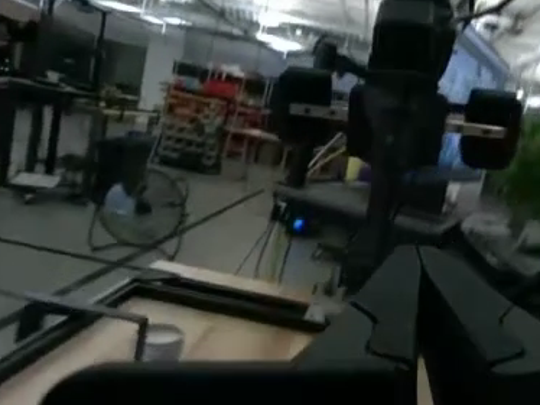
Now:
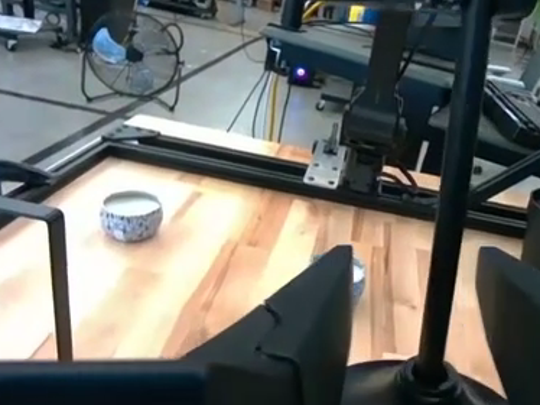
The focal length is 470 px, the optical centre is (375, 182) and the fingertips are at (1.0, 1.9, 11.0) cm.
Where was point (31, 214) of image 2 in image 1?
[122, 316]
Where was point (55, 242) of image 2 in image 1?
[137, 337]
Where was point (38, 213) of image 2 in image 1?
[131, 316]
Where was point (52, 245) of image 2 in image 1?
[136, 339]
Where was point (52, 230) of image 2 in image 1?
[141, 331]
